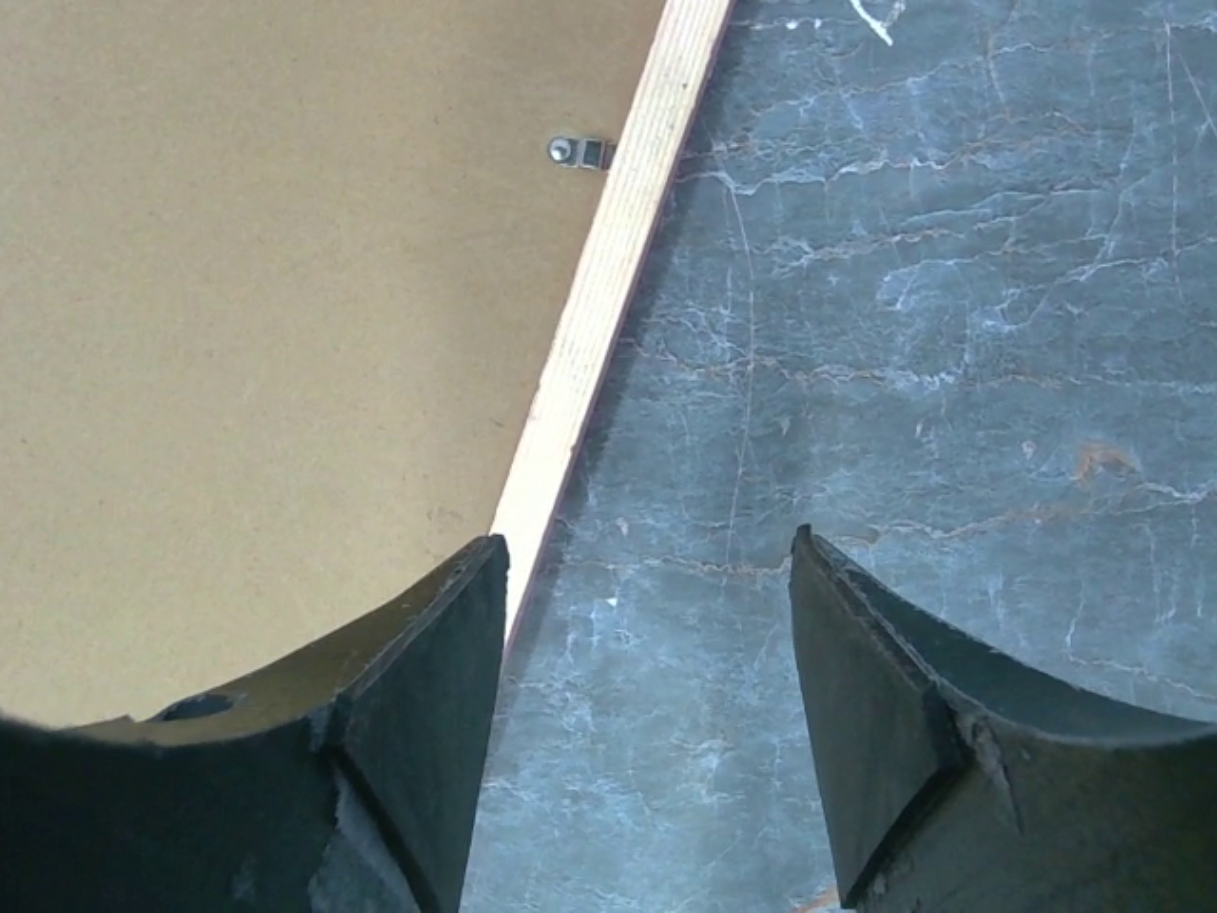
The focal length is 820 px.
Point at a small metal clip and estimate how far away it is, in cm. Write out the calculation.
Position in the image: (573, 151)
Opposite edges: (548, 149), (610, 156)
Apparent size = sqrt((610 - 548)**2 + (156 - 149)**2) = 62 px
True size ~ 1.8 cm
Distance from the camera = focal length * true size / apparent size = 820 * 1.8 / 62 = 23.8 cm
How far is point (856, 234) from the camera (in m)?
0.235
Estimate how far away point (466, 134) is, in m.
0.235
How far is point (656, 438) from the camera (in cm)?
24.7
